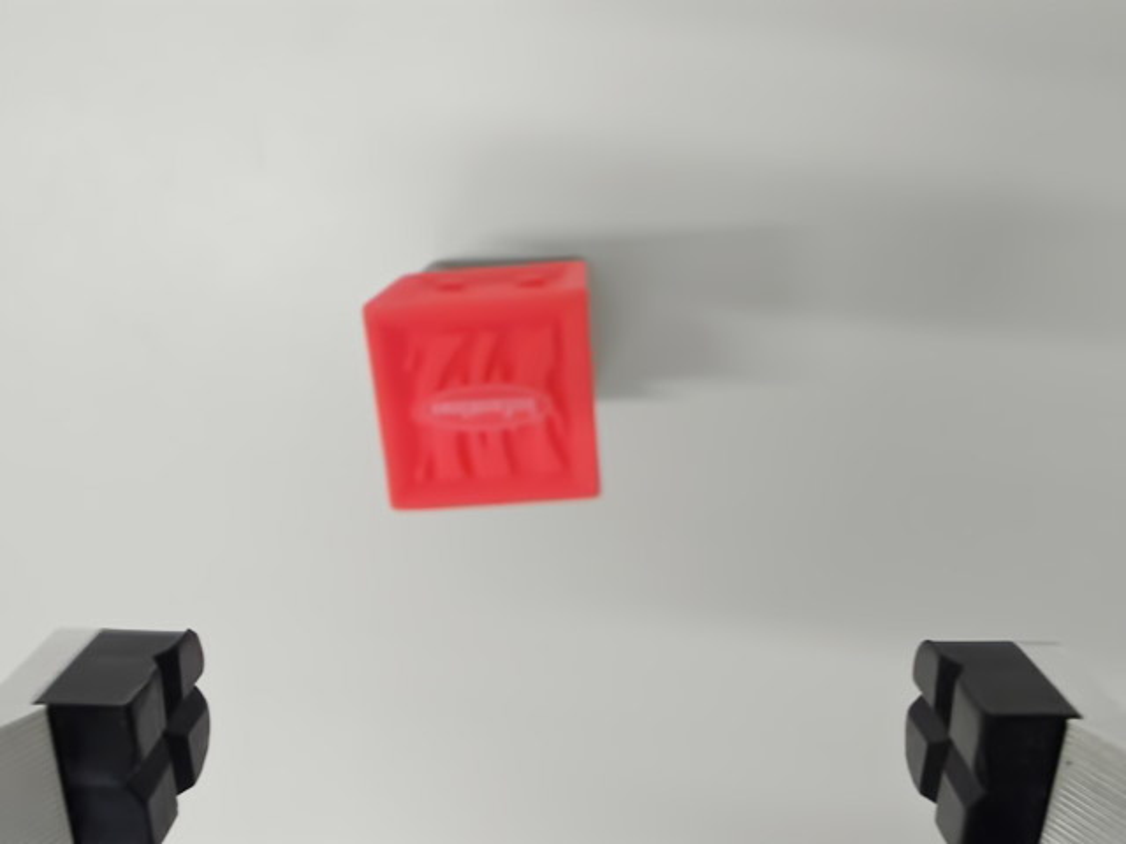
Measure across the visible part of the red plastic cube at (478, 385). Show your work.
True size ≈ 5.3 cm
Edges: (377, 393), (591, 377)
Size in the image = √((591 − 377)² + (393 − 377)²) = 215 px
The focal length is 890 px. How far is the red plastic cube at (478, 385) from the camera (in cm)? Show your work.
Depth = focal length × true size / size in the image = 890 × 5.3 / 215 = 21.9 cm
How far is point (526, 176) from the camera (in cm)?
30.6
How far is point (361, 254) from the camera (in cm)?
31.5
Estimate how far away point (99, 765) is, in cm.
9.0
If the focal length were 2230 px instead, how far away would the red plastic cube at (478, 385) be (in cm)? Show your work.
Depth = focal length × true size / size in the image = 2230 × 5.3 / 215 = 55.0 cm
